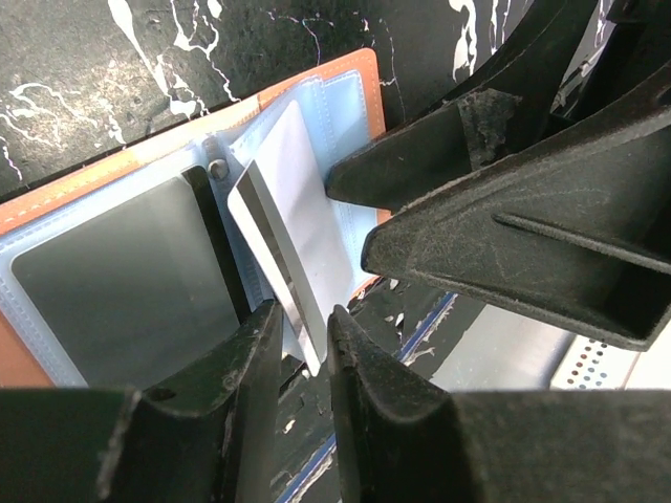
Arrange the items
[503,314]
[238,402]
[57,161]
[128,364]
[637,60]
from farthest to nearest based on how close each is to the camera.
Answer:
[503,314]
[637,60]
[128,364]
[57,161]
[238,402]

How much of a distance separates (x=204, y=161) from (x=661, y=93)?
114 millimetres

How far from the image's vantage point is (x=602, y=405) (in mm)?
34

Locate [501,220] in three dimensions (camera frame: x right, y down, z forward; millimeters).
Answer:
(42, -8, 118)

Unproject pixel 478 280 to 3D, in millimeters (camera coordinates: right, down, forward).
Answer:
(39, 8, 126)

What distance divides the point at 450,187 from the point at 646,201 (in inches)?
2.03

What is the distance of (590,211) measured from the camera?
0.121 m

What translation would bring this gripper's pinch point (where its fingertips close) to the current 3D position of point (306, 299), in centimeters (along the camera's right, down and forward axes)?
(0.0, -0.2, 1.7)

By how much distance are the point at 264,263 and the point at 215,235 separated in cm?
1.8

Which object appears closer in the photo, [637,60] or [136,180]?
[136,180]

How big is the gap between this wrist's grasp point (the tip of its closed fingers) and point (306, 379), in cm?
8.3

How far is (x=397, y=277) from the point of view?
123 millimetres

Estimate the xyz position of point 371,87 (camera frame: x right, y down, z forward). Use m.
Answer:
(0.014, -0.063, 0.176)

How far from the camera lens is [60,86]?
101mm

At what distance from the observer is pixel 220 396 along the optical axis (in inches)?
2.81

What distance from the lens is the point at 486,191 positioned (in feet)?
0.373

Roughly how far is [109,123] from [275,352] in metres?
0.077

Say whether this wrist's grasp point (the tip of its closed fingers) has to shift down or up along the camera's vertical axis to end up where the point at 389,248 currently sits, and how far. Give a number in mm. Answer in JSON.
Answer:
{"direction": "up", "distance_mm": 20}

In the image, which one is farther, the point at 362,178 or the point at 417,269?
the point at 362,178

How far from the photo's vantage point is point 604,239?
0.121 meters

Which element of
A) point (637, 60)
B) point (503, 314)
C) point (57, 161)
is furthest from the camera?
point (503, 314)

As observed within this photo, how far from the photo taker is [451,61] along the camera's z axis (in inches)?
8.68

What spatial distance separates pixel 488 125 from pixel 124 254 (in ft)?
0.441

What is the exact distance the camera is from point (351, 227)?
19.4 centimetres

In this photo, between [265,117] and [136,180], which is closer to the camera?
[136,180]

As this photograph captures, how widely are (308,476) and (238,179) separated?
186mm

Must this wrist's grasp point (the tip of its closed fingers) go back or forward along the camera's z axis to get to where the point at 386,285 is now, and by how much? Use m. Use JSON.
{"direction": "forward", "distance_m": 0.095}
